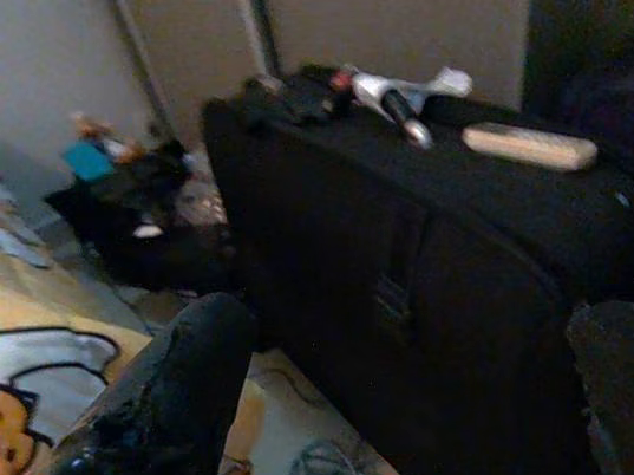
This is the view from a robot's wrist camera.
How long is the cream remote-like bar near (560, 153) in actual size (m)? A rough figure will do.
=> Maybe 0.13 meters.
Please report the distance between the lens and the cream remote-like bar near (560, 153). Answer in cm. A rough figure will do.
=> Looks like 44 centimeters.
